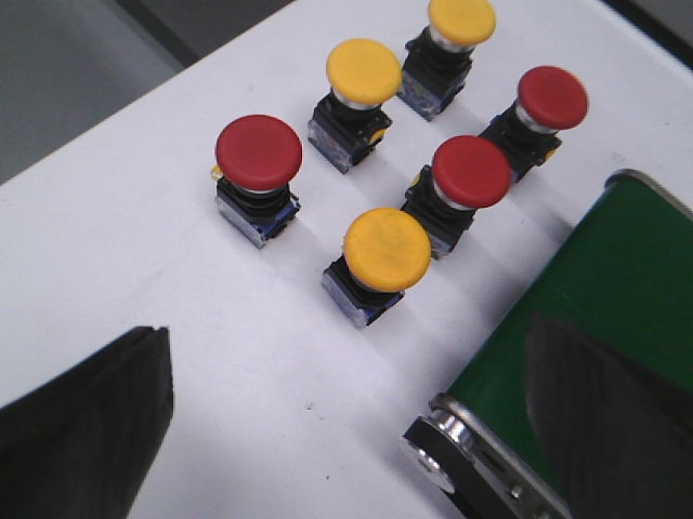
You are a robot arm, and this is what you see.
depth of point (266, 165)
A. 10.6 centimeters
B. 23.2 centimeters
B. 23.2 centimeters
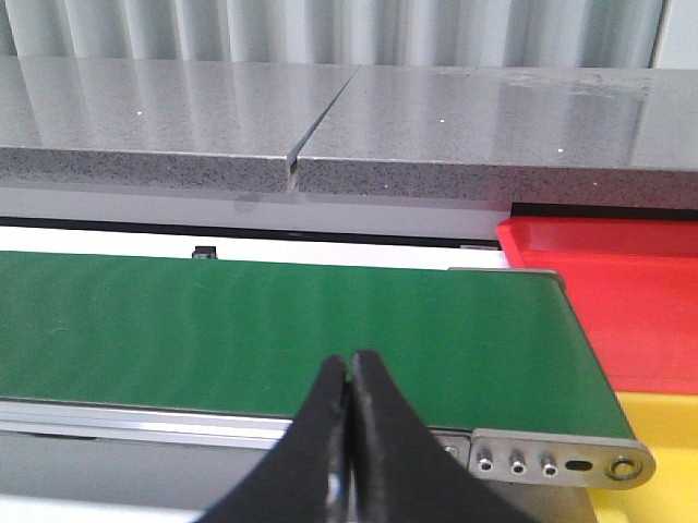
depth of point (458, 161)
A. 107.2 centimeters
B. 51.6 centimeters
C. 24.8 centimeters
B. 51.6 centimeters
